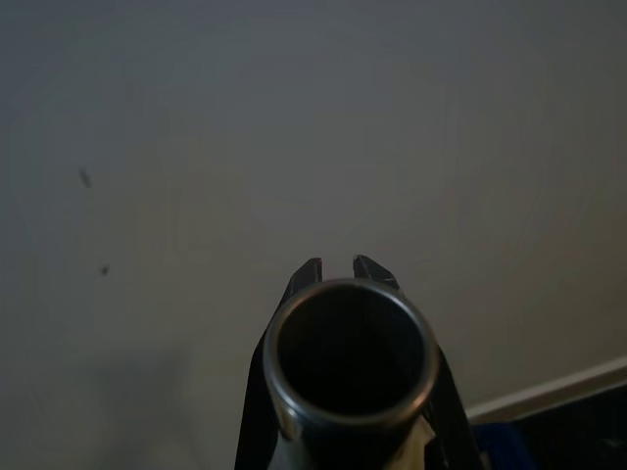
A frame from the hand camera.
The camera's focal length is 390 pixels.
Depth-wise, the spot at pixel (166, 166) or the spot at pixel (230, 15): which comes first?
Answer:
Of the spot at pixel (166, 166) and the spot at pixel (230, 15), the lower depth value goes to the spot at pixel (230, 15).
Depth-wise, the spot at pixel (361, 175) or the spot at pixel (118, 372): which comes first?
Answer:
Of the spot at pixel (361, 175) and the spot at pixel (118, 372), the lower depth value goes to the spot at pixel (361, 175).
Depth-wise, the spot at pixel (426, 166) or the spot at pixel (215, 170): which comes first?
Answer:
Of the spot at pixel (426, 166) and the spot at pixel (215, 170), the lower depth value goes to the spot at pixel (215, 170).
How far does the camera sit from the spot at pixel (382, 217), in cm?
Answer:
Judging by eye, the spot at pixel (382, 217) is 38 centimeters from the camera.
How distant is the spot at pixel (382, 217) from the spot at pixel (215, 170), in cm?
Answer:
The spot at pixel (382, 217) lies at a distance from the spot at pixel (215, 170) of about 17 centimeters.
